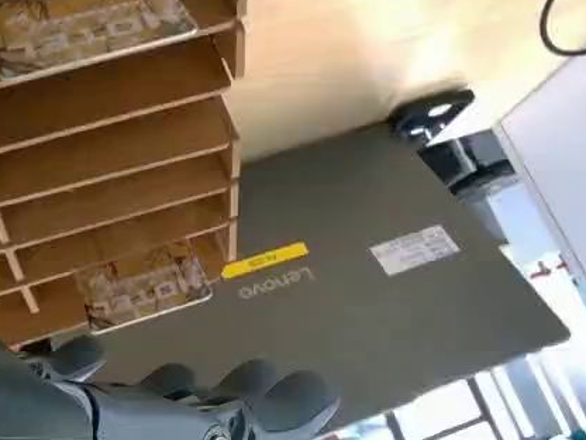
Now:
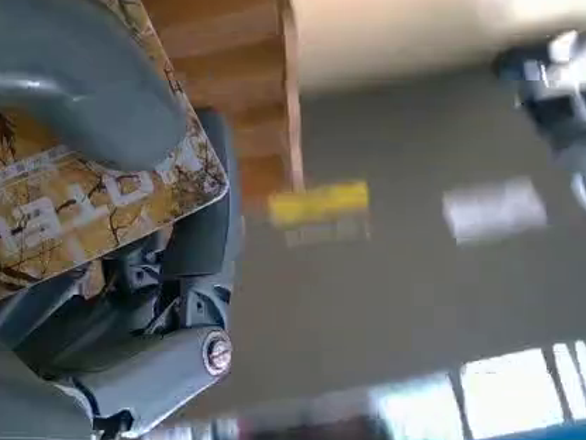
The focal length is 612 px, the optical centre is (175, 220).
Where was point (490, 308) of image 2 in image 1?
[426, 330]
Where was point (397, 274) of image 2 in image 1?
[343, 311]
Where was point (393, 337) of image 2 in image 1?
[349, 368]
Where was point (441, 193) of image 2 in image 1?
[367, 238]
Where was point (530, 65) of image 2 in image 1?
[418, 121]
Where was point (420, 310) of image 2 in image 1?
[368, 341]
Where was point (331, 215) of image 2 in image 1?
[277, 267]
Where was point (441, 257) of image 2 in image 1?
[377, 291]
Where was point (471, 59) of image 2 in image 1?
[372, 121]
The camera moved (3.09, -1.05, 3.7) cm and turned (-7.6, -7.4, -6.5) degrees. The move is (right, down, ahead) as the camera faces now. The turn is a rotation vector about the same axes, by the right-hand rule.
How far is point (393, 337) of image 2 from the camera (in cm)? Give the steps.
Match in image 1: (349, 368)
Lens distortion: small
With the camera's turn undone = (349, 368) rotated by (7.6, 7.4, 6.5) degrees = (418, 312)
Shift in x = 418 - 393 = 25 px
Pixels from centre = 418 - 175 = 243 px
Depth = (focal length * move right - pixels from centre * move ahead) / shift = (612 * 3.09 - 243 * 3.7) / 25 = (1891.08 - 899.1) / 25 = 991.98 / 25 = 39.7 cm
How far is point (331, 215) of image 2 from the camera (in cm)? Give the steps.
Match in image 1: (277, 267)
Lens distortion: small
With the camera's turn undone = (277, 267) rotated by (7.6, 7.4, 6.5) degrees = (358, 202)
Shift in x = 358 - 331 = 27 px
Pixels from centre = 358 - 175 = 183 px
Depth = (focal length * move right - pixels from centre * move ahead) / shift = (612 * 3.09 - 183 * 3.7) / 27 = (1891.08 - 677.1) / 27 = 1213.98 / 27 = 45.0 cm
